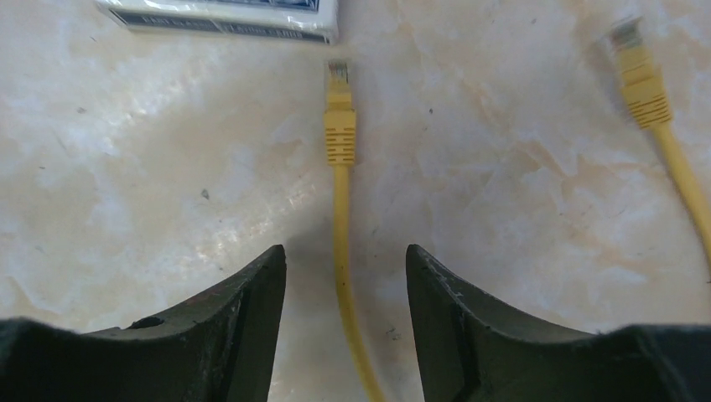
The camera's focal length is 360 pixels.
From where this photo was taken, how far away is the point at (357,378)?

15.6 centimetres

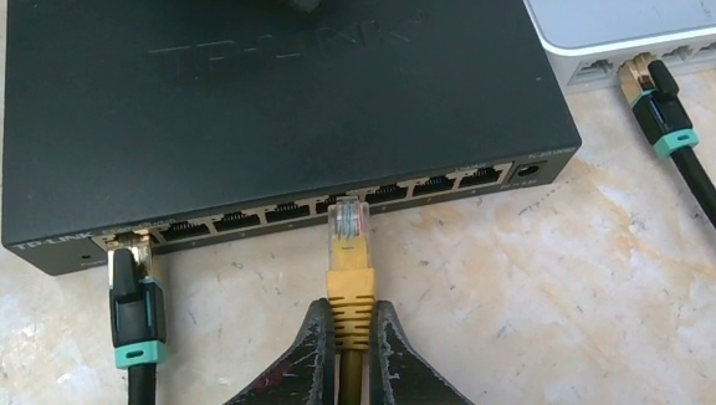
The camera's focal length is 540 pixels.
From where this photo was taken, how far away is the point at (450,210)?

17.1 centimetres

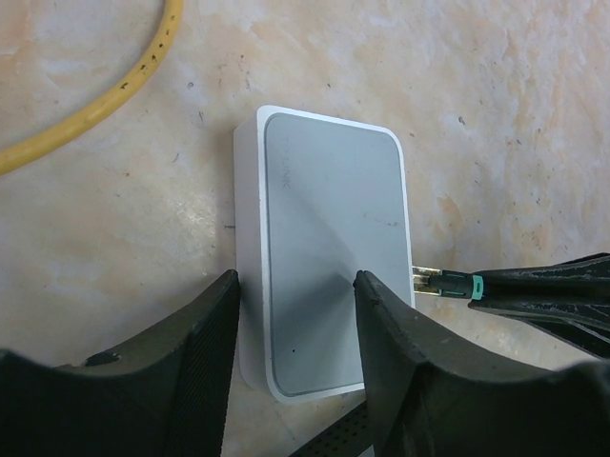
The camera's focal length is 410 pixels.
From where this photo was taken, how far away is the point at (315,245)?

14.9 centimetres

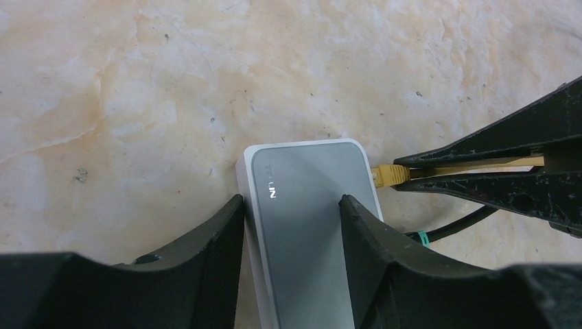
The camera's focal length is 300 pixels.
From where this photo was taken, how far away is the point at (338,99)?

20.1 centimetres

